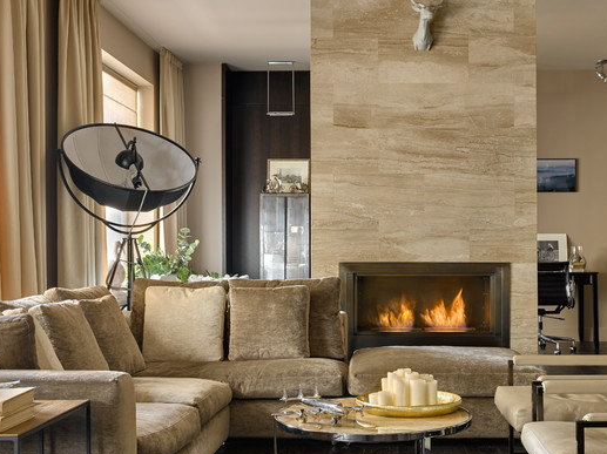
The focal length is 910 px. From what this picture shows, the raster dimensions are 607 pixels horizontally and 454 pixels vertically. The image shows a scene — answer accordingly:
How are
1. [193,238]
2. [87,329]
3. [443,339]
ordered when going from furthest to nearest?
1. [193,238]
2. [443,339]
3. [87,329]

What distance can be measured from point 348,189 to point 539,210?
4.71 m

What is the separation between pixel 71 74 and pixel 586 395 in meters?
3.99

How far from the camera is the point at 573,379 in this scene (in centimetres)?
342

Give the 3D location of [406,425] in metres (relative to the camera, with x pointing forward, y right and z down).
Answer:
(3.43, 0.39, 0.75)

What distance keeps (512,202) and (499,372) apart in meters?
1.51

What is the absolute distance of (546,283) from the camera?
8.27 meters

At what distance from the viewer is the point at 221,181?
31.4 feet

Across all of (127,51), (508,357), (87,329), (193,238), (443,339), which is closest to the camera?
(87,329)

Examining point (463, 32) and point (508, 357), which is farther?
point (463, 32)

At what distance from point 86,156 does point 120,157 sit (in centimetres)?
19

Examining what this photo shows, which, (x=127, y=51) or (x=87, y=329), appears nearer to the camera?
(x=87, y=329)

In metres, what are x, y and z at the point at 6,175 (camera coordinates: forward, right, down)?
(4.99, -1.62, -0.28)

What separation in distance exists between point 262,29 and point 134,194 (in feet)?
11.2

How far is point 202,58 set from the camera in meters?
9.37

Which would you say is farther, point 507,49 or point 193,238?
point 193,238

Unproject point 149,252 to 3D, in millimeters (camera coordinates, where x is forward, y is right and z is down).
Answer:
(8260, -1393, 236)

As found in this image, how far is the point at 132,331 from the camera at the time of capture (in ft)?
16.9

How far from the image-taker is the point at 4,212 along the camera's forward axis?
5000 millimetres

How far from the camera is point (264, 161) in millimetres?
9853

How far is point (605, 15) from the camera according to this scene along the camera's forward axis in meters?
7.48

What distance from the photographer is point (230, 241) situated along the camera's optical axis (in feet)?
32.0

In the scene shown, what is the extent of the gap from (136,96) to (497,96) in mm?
4042
